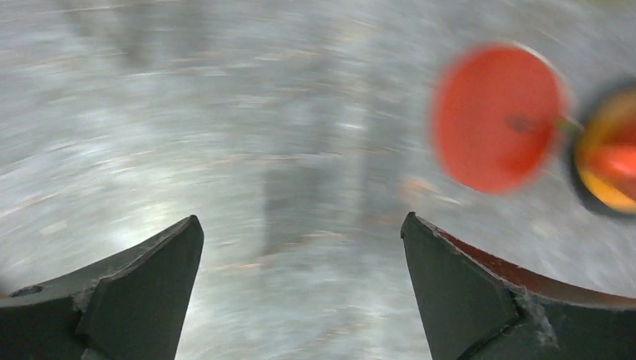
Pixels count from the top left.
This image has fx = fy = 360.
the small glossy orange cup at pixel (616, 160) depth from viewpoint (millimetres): 166
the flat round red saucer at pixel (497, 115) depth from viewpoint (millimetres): 212
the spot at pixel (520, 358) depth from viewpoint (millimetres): 70
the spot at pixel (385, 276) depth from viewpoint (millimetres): 213
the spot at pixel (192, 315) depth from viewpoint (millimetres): 209
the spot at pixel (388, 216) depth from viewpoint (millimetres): 212
